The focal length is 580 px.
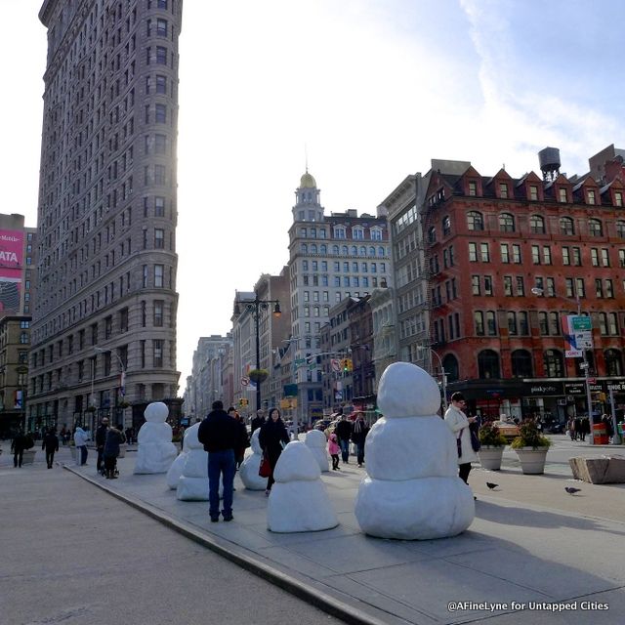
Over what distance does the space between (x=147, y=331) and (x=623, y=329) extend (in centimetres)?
4548

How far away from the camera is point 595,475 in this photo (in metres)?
13.6

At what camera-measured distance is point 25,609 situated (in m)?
5.55

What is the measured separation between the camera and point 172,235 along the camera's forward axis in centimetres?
5734

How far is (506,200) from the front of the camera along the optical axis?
55125mm

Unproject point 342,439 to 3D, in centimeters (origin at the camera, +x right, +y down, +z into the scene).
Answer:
(109, 466, 2116)

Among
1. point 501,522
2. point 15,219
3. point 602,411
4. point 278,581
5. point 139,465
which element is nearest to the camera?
point 278,581

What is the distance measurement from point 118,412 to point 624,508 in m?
52.8

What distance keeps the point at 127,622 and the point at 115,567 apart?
2251 mm

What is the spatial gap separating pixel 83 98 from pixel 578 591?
85374mm

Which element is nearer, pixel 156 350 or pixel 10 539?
pixel 10 539

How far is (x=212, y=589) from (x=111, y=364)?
57.3 meters

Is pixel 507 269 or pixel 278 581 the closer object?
pixel 278 581

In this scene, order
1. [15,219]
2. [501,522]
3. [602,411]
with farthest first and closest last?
[602,411] → [15,219] → [501,522]

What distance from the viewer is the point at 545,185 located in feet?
198

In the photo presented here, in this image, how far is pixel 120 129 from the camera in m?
62.6

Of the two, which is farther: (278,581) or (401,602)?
(278,581)

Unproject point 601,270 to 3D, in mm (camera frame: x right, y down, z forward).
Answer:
(28259, -4064, 56719)

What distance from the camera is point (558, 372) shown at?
176ft

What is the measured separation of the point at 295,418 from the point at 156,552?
20283 millimetres

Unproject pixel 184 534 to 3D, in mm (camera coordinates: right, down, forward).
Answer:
(-2016, 3488, 9094)

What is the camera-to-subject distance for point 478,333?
172 feet

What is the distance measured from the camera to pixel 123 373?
165 feet
